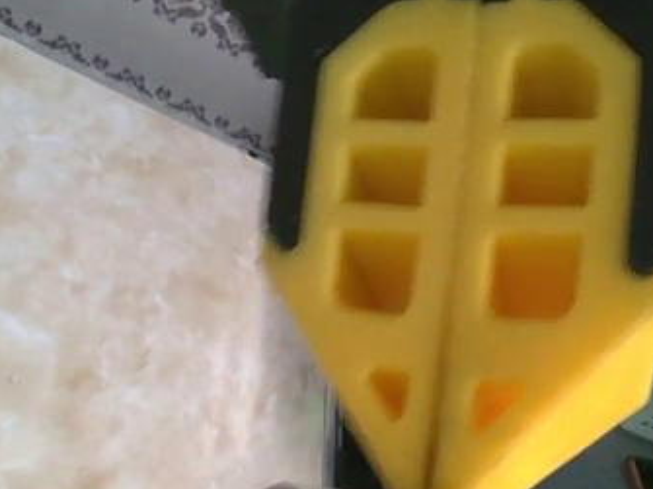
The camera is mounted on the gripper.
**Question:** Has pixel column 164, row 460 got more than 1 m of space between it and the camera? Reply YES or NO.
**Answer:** NO.

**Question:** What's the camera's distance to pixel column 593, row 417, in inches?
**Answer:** Roughly 3.7 in from the viewpoint.

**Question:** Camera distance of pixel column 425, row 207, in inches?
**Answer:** It's roughly 3.7 in from the lens.

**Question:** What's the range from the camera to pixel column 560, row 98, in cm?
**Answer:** Depth: 9.8 cm.

